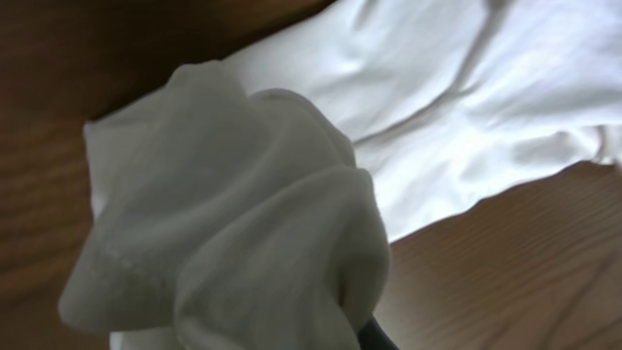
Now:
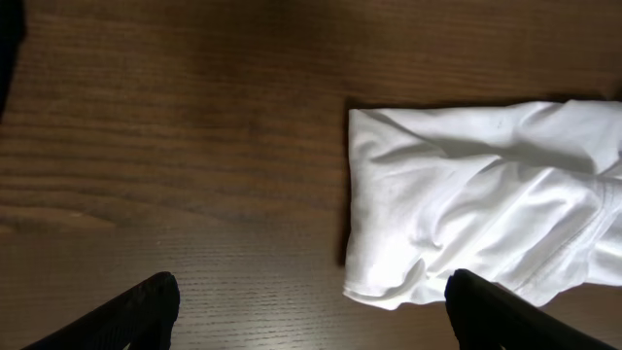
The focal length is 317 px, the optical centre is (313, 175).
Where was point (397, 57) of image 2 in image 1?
out of view
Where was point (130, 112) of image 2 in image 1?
out of view
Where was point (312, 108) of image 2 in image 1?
[49, 120]
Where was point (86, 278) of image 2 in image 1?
out of view
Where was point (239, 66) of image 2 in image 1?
out of view
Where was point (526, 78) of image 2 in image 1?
out of view
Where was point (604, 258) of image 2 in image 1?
[527, 144]
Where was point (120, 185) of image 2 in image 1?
out of view
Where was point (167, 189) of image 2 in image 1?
out of view
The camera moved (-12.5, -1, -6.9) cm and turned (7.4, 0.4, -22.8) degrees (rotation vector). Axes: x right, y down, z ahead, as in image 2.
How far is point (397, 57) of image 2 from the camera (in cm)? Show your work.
Same point in image 1: out of view, so can't triangulate
Depth ≈ 25.7 cm
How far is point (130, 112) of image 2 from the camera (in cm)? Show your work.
Same point in image 1: out of view, so can't triangulate
Depth ≈ 21.8 cm
